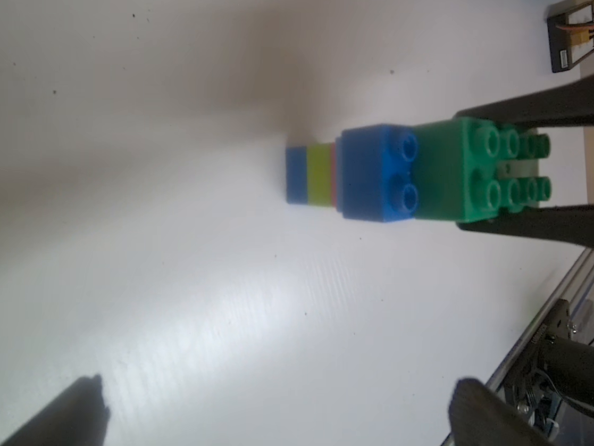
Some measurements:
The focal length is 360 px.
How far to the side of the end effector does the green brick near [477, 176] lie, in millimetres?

right: 73 mm

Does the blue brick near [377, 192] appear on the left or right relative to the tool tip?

right

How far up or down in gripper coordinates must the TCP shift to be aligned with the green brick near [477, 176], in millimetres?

up: 34 mm

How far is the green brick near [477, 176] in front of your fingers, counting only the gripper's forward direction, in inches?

2 in

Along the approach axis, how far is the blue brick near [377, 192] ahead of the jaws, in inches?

3 in

